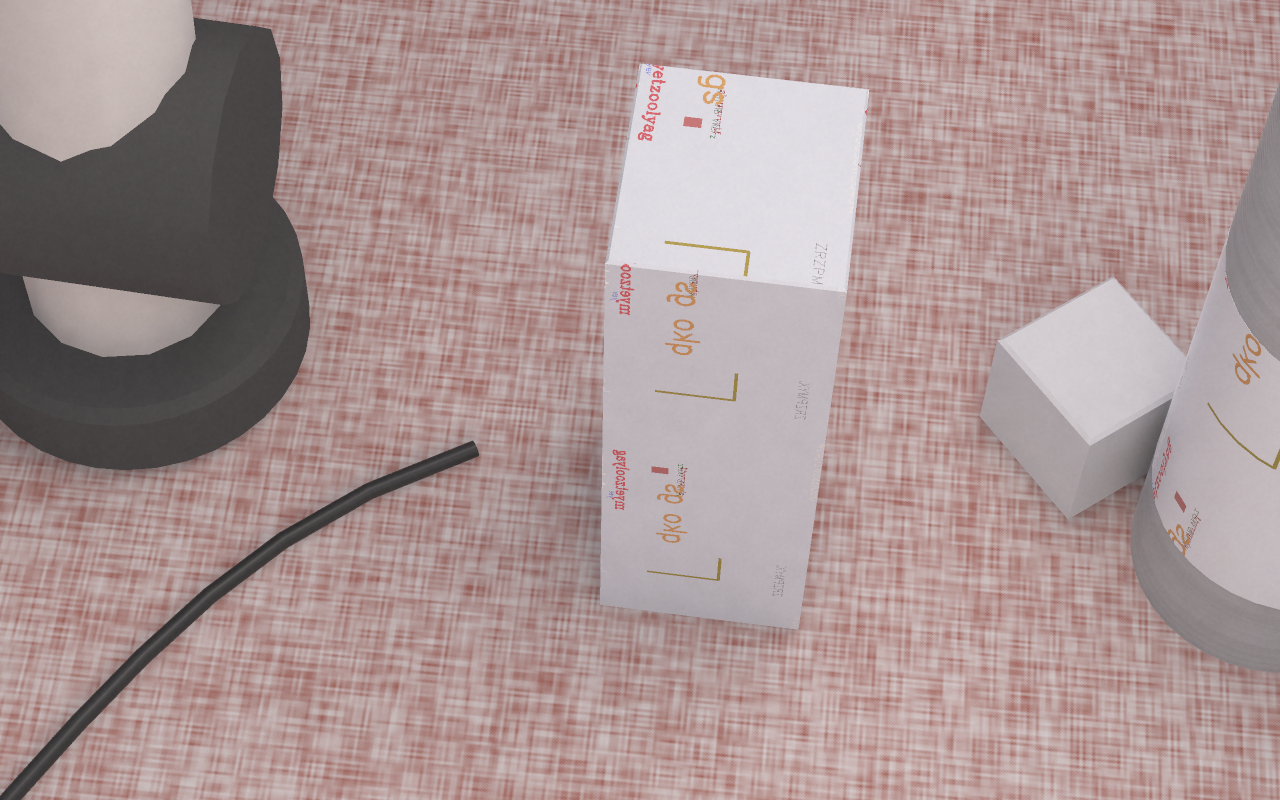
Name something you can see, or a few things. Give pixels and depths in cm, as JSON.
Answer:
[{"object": "cube", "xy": [1083, 395], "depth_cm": 85.9}]

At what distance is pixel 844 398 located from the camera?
91.4 centimetres

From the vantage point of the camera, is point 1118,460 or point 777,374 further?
point 1118,460

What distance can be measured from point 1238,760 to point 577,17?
371 millimetres

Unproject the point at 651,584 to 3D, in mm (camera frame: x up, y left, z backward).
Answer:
(-59, -4, -852)

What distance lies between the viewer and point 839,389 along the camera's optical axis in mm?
916

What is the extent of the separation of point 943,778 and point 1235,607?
0.345 ft

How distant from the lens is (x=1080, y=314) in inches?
34.49

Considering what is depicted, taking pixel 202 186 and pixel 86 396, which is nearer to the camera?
pixel 202 186

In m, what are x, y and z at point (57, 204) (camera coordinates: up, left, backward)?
(0.058, 0.173, -0.799)

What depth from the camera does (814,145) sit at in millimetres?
735

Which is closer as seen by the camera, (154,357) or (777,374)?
(777,374)

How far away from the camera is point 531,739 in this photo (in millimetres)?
841

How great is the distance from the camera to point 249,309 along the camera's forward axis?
0.887 metres

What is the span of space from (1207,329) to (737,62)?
0.275 metres

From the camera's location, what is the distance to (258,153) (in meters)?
0.847

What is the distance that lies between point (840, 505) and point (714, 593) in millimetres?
64

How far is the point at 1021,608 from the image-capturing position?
870mm
